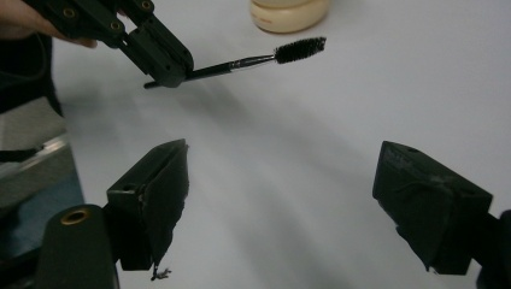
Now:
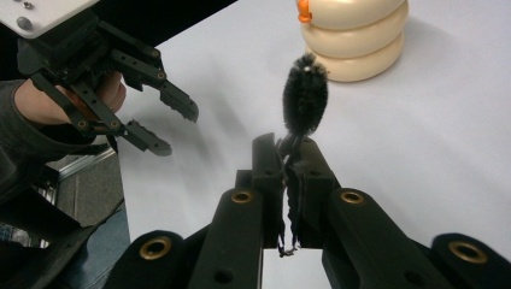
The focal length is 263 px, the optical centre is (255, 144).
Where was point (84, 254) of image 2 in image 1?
[17, 221]
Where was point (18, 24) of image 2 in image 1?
out of view
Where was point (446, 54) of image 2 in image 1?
[362, 11]
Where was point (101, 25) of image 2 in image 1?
moved
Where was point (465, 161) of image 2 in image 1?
[378, 78]
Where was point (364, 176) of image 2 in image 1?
[303, 95]
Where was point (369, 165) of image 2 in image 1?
[307, 88]
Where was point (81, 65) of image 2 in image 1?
out of view
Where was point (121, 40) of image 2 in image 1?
moved
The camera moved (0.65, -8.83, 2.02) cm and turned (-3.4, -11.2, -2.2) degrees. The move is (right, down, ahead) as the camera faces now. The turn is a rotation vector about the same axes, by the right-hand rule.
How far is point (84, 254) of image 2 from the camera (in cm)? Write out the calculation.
Match in image 1: (17, 221)
Lens distortion: small
Corrected for the turn = (17, 221) rotated by (3.4, 11.2, 2.2) degrees = (98, 188)
Disparity in y = 188 − 254 = -66 px
Pixels from centre = 188 − 144 = 44 px
Depth = (focal length × move down − pixels from centre × move ahead) / disparity = (263 × (-8.83) − 44 × 2.02) / (-66) = (-2322.29 − 88.88) / (-66) = -2411.17 / (-66) = 36.5 cm
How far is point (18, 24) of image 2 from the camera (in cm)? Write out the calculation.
Match in image 1: out of view, so can't triangulate
Depth by eye ≈ 16.5 cm
